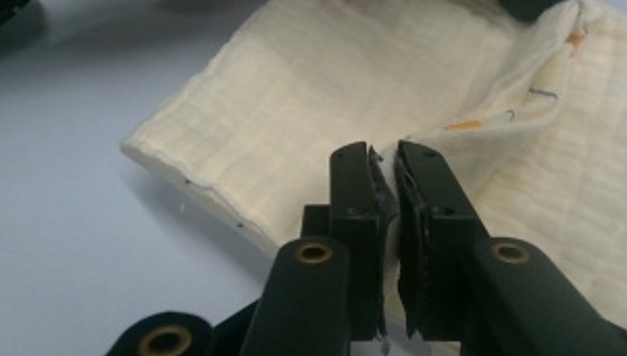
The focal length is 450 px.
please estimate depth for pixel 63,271 14.8 centimeters
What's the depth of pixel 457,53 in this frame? 15.6 centimeters
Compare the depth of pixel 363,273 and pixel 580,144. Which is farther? pixel 580,144
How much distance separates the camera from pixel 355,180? 8.8 centimeters
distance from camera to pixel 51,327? 13.9 centimeters
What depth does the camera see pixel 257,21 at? 16.3 centimeters
